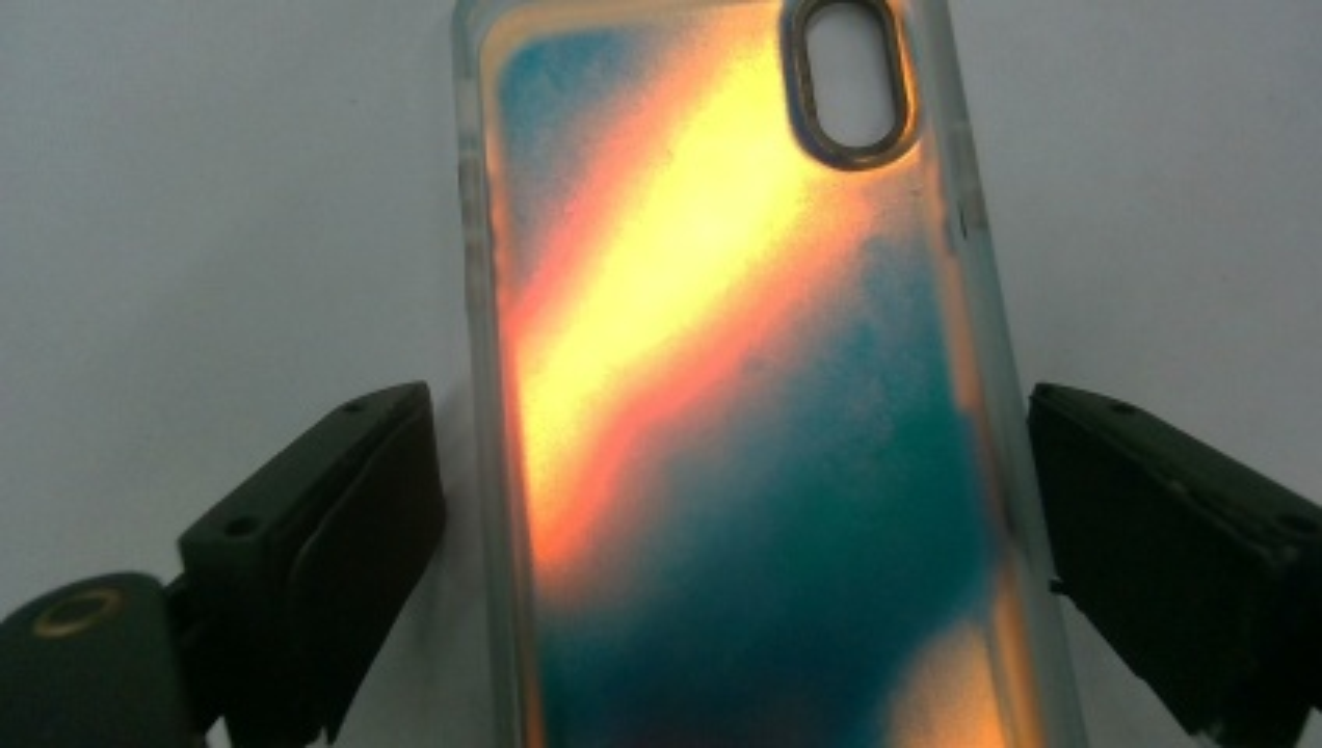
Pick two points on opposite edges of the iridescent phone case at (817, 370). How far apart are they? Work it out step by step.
Actual size ≈ 8.2 cm
Edges: (476, 394), (1011, 357)
Size in pixels = √((1011 − 476)² + (394 − 357)²) = 536 px
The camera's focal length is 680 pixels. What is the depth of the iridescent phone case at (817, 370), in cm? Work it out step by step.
Depth = focal length × actual size / size in pixels = 680 × 8.2 / 536 = 10.4 cm
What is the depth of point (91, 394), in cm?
10.3
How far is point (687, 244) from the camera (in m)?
0.106
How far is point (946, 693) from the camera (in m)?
0.095
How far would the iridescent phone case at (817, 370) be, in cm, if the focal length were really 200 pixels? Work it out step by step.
Depth = focal length × actual size / size in pixels = 200 × 8.2 / 536 = 3.1 cm
